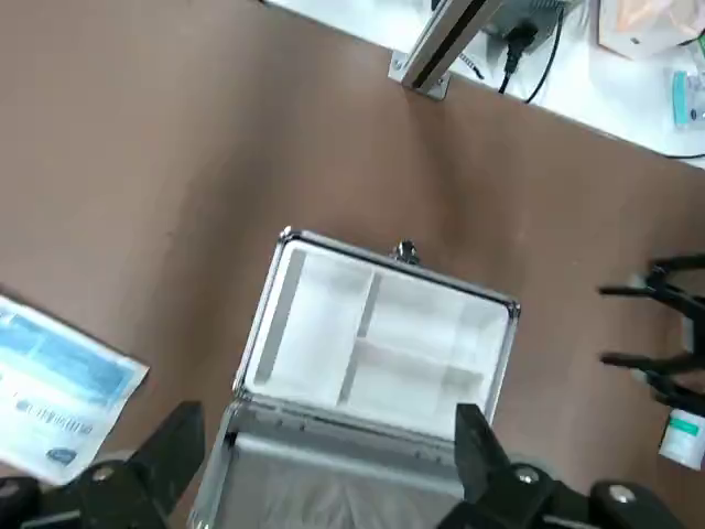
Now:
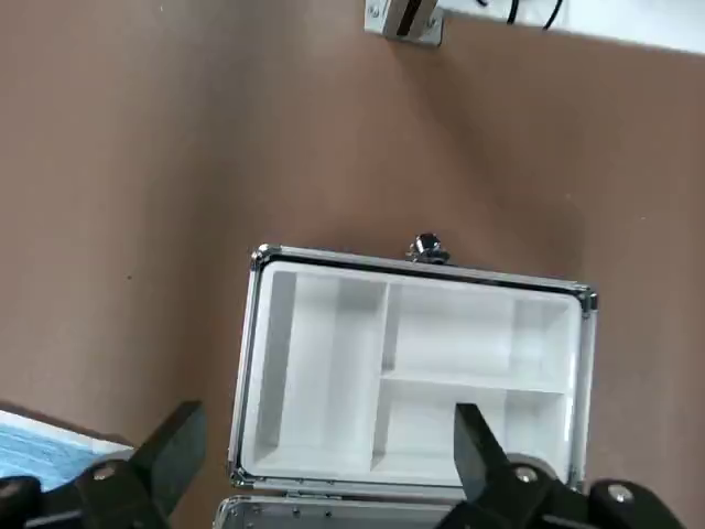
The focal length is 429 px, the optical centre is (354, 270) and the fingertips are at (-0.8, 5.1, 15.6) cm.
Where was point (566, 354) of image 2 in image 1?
[492, 350]
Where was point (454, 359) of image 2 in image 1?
[411, 338]
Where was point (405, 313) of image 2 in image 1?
[382, 296]
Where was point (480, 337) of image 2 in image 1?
[433, 326]
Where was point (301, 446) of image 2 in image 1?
[288, 380]
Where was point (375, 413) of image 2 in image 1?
[346, 366]
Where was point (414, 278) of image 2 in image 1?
[393, 271]
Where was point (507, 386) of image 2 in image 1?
[447, 364]
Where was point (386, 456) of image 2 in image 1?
[349, 399]
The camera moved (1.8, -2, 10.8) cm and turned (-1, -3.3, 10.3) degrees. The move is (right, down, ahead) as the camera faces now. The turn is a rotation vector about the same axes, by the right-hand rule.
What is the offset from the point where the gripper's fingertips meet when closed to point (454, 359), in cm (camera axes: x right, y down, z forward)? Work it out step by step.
Match in image 1: (411, 338)
Lens distortion: small
Without the rotation = (411, 338) rotated by (1, 3.3, -10.3) degrees = (447, 317)
Shift in y = 317 - 359 = -42 px
Pixels from centre = 317 - 270 = 47 px
Depth = (focal length * move down - pixels from centre * move ahead) / shift = (429 * (-2) - 47 * 10.8) / (-42) = (-858 - 507.6) / (-42) = -1365.6 / (-42) = 32.5 cm
Right of the camera = (x - centre x) * depth / focal length = (454 - 354) * 32.5 / 429 = 7.6 cm
Down from the camera = (y - centre y) * depth / focal length = (359 - 270) * 32.5 / 429 = 6.7 cm
Offset = (right, down, depth) - fingertips = (7.6, 6.7, 32.5) - (-0.8, 5.1, 15.6) = (8.4, 1.6, 16.9) cm
Between the fingers? no
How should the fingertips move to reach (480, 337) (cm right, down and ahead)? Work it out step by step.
Match in image 1: (433, 326)
Lens distortion: small
Without the rotation = (433, 326) rotated by (1, 3.3, -10.3) degrees = (467, 302)
Shift in y = 302 - 337 = -35 px
Pixels from centre = 302 - 270 = 32 px
Depth = (focal length * move down - pixels from centre * move ahead) / shift = (429 * (-2) - 32 * 10.8) / (-35) = (-858 - 345.6) / (-35) = -1203.6 / (-35) = 34.4 cm
Right of the camera = (x - centre x) * depth / focal length = (480 - 354) * 34.4 / 429 = 10.1 cm
Down from the camera = (y - centre y) * depth / focal length = (337 - 270) * 34.4 / 429 = 5.4 cm
Offset = (right, down, depth) - fingertips = (10.1, 5.4, 34.4) - (-0.8, 5.1, 15.6) = (10.9, 0.3, 18.8) cm
Between the fingers? no
